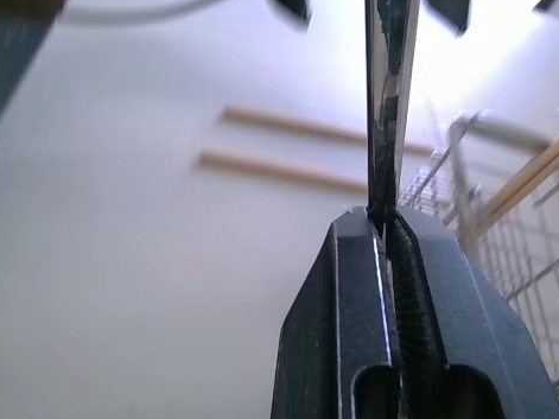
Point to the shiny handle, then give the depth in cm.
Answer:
[388,52], 7.8 cm

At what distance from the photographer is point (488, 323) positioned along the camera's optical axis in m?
0.06

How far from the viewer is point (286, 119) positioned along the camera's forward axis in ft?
1.49

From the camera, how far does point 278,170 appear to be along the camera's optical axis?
16.17 inches

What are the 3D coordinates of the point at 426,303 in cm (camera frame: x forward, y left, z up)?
(6.4, -2.1, -1.3)

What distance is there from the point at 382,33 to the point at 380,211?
0.03 metres

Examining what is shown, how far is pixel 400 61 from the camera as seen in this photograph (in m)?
0.08

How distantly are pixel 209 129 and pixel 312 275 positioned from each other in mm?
357

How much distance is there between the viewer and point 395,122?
83 mm

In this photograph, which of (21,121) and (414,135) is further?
(414,135)

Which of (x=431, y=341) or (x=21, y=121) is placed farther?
(x=21, y=121)

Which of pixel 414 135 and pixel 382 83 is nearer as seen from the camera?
pixel 382 83

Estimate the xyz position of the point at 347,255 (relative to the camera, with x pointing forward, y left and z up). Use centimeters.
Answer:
(7.5, -1.1, -0.7)

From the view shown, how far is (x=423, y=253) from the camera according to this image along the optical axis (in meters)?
0.07

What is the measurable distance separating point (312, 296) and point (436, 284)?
1.8cm

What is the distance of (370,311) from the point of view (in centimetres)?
6.4

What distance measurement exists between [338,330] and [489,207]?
0.25 meters

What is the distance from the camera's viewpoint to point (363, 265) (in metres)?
0.07
